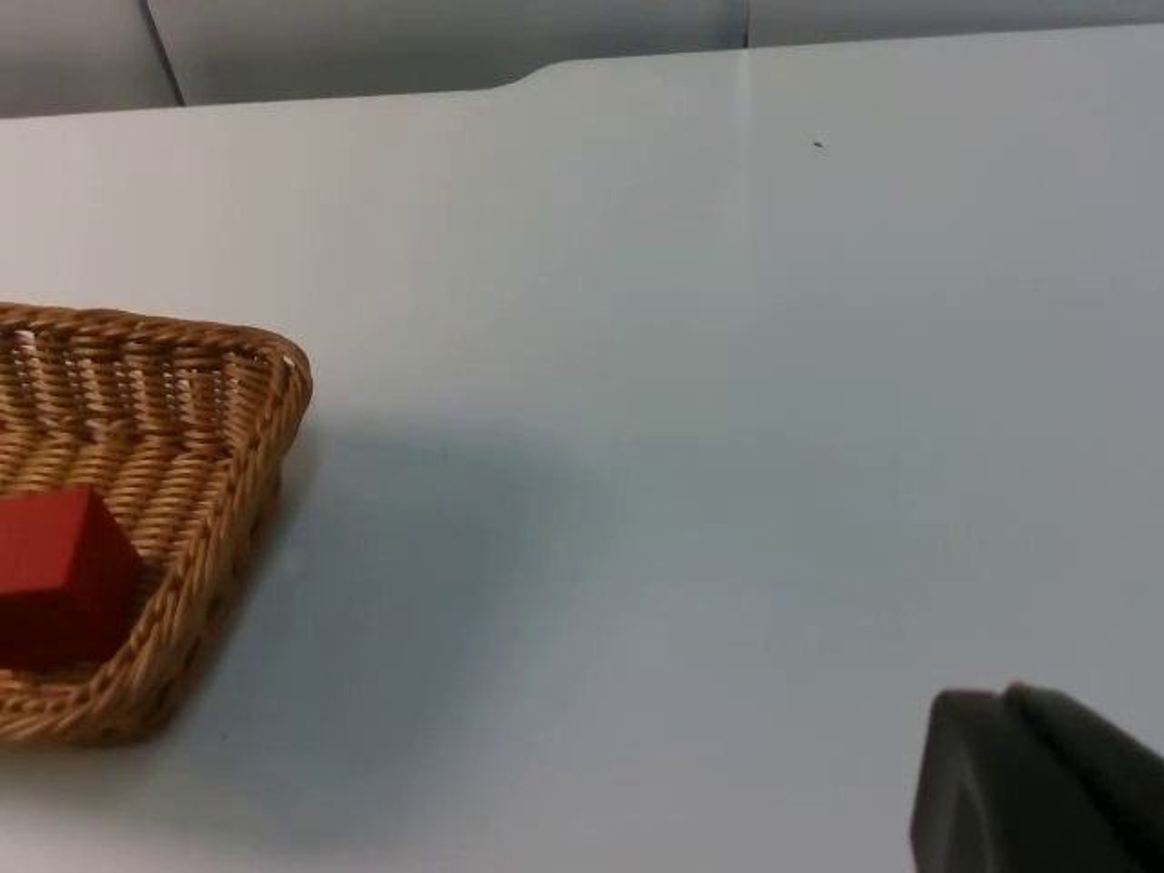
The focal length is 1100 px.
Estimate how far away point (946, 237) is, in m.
0.60
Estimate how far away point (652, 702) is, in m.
0.43
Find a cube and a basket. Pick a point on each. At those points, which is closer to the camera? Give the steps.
Cube: at (55, 573), depth: about 40.8 cm
Basket: at (275, 390), depth: about 45.8 cm
Depths: 40.8 < 45.8
Answer: cube
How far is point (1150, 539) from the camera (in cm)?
46.4
